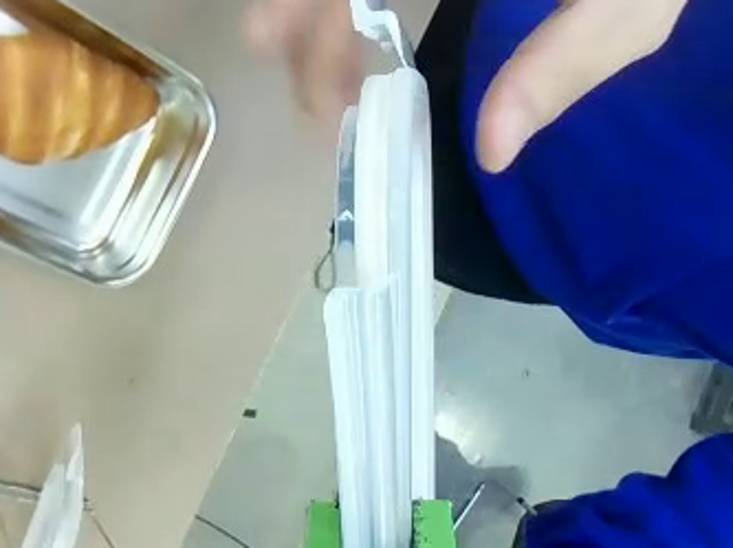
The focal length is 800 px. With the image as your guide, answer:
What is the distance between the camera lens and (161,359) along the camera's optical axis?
51.4 centimetres

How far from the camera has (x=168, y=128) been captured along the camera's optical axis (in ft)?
1.57

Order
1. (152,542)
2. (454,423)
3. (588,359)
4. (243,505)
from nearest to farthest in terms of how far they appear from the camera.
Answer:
(152,542), (243,505), (454,423), (588,359)

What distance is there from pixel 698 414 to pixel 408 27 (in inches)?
113.66

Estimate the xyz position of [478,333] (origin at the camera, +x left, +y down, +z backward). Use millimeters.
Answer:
(-293, 153, -2064)

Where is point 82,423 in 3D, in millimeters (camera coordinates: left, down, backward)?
(183, 96, -486)

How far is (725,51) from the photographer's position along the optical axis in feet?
1.36

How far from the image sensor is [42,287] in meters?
0.45

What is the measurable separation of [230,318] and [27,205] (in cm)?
16.4

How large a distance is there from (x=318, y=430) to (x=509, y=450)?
0.75 metres

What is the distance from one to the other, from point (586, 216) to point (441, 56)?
0.683 feet

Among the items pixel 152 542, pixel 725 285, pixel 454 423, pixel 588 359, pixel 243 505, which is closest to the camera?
pixel 725 285

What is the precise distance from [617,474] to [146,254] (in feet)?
8.60

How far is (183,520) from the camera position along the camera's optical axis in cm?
55.6

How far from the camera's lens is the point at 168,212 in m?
0.46

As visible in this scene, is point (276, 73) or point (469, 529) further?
point (469, 529)

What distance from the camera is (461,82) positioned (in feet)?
2.02

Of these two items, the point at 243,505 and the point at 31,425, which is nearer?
the point at 31,425

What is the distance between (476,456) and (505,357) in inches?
11.52

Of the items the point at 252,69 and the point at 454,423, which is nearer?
the point at 252,69

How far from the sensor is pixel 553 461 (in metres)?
2.45

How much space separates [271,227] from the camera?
544 mm

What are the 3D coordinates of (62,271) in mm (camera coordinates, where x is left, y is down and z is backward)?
(182, -2, -455)
